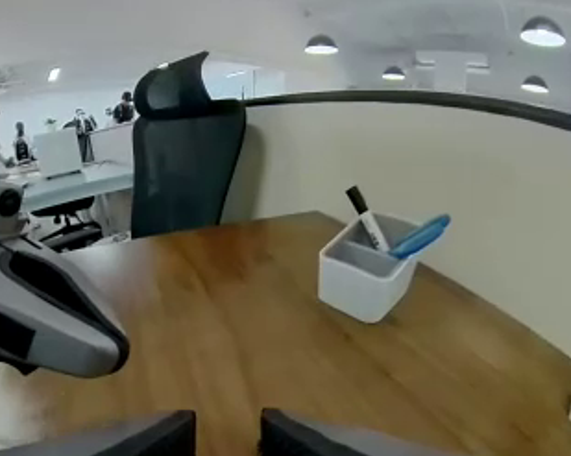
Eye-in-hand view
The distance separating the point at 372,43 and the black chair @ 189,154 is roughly 224 in.
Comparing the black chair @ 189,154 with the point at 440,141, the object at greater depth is the black chair @ 189,154.
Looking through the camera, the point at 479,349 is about 10 in away.
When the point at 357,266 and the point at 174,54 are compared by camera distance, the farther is the point at 174,54.
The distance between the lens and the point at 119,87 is 181 in.
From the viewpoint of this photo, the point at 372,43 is 196 in away.
